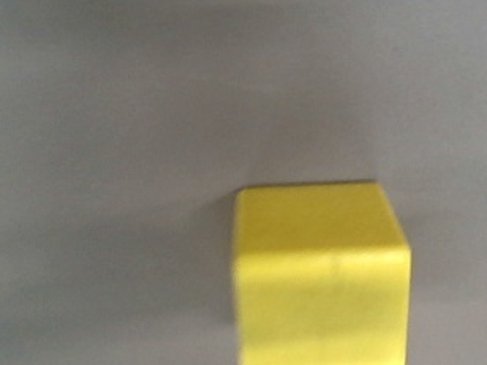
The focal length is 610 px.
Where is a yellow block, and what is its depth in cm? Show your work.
Location: (320, 269)
Endpoints: (237, 292), (409, 285)
Apparent size = sqrt((409 - 237)^2 + (292 - 285)^2) = 172 px
Actual size: about 5.1 cm
Depth = focal length * actual size / apparent size = 610 * 5.1 / 172 = 18.1 cm
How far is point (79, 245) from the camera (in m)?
0.232
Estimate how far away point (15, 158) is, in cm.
21.8
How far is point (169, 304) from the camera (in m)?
0.243
